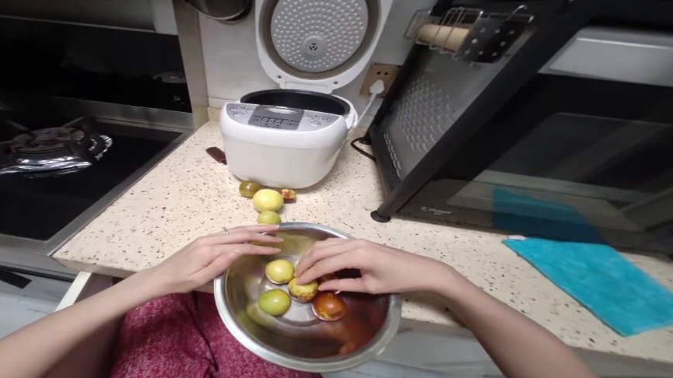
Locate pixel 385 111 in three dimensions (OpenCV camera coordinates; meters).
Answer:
(0.110, -0.250, 0.661)

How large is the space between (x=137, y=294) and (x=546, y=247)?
63.5 cm

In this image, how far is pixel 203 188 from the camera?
42.2 cm

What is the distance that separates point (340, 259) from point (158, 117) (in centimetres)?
78.9

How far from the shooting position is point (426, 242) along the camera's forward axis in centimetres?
45.4

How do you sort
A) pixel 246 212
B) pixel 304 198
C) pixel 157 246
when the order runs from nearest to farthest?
1. pixel 157 246
2. pixel 246 212
3. pixel 304 198

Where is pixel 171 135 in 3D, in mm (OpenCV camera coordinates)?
(-564, -251, 744)

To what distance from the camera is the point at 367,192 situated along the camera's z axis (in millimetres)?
537

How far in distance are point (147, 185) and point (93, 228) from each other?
0.441 feet

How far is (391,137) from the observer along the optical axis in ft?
1.992

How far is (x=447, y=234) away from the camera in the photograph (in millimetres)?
485

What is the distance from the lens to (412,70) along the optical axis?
576 mm

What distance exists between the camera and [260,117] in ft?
1.159

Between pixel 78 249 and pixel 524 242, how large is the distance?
0.712 meters

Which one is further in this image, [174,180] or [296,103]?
[296,103]

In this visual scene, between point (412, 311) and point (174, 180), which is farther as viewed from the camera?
point (174, 180)

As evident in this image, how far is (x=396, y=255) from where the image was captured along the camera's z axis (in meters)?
0.268

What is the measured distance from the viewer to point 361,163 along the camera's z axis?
0.640 m

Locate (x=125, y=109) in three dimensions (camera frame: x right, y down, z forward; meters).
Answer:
(-0.660, -0.344, 0.646)

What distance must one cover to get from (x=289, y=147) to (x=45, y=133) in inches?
21.99

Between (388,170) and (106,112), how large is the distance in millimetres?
853

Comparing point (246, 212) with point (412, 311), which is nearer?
point (412, 311)

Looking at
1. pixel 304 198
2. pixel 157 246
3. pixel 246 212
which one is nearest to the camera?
pixel 157 246
